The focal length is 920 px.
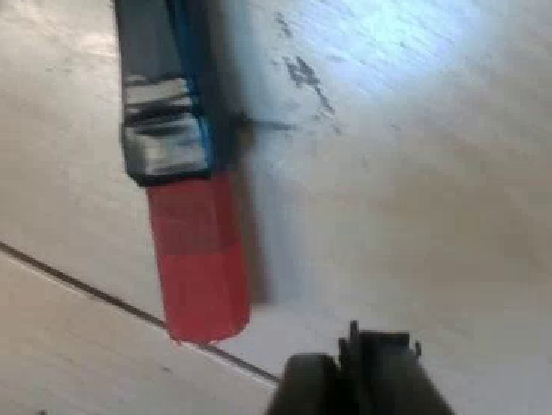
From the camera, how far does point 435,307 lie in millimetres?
268

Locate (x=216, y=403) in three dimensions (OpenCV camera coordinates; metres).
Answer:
(-0.019, 0.062, 0.293)

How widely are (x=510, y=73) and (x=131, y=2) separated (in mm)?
102

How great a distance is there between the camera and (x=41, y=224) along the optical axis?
0.961ft

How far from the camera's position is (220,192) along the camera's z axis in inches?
9.95

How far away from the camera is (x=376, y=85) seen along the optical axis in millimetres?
257

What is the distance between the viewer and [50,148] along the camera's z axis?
0.29 metres

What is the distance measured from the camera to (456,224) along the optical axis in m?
0.26

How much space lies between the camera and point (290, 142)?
26.7 centimetres

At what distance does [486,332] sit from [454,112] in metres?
0.07

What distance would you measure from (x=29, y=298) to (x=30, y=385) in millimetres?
31

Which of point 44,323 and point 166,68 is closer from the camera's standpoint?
point 166,68

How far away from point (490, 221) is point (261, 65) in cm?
7.9

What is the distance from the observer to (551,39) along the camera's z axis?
0.24m

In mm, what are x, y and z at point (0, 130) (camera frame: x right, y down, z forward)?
(-84, -23, 289)

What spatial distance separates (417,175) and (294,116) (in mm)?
39

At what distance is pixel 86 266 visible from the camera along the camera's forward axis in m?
0.29

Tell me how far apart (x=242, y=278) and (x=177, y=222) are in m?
0.03

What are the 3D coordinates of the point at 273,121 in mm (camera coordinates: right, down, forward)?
(-1, -25, 267)
